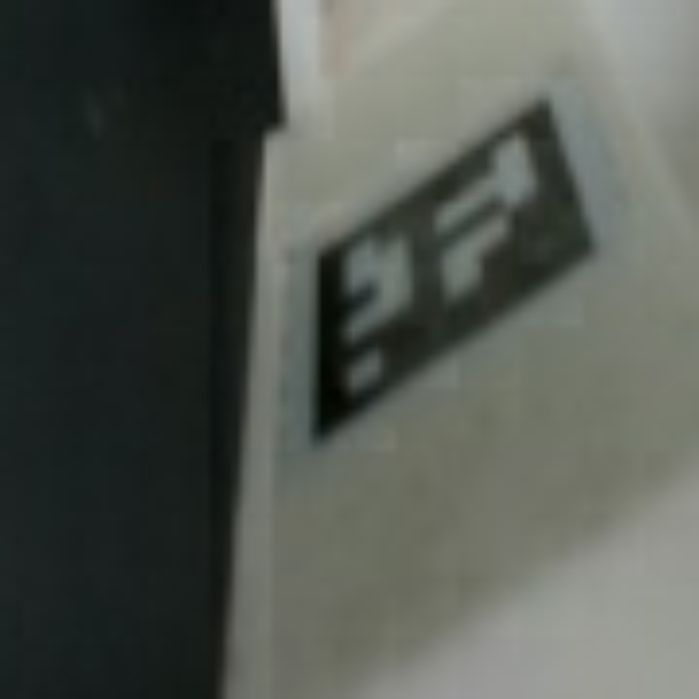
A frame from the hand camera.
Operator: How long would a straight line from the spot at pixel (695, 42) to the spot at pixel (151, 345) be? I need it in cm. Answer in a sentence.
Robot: The segment joining the spot at pixel (695, 42) and the spot at pixel (151, 345) has a length of 7.0 centimeters.
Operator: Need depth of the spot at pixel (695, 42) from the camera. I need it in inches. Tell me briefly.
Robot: The spot at pixel (695, 42) sits 5.6 inches from the camera.
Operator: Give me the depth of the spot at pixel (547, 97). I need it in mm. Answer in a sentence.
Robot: The camera is separated from the spot at pixel (547, 97) by 100 millimeters.
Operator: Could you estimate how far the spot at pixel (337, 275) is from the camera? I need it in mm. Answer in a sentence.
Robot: The distance from the camera to the spot at pixel (337, 275) is 96 millimeters.
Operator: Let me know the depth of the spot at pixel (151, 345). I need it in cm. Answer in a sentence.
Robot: Looking through the camera, the spot at pixel (151, 345) is about 15.4 centimeters away.
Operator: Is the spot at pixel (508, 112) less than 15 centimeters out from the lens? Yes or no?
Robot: Yes.
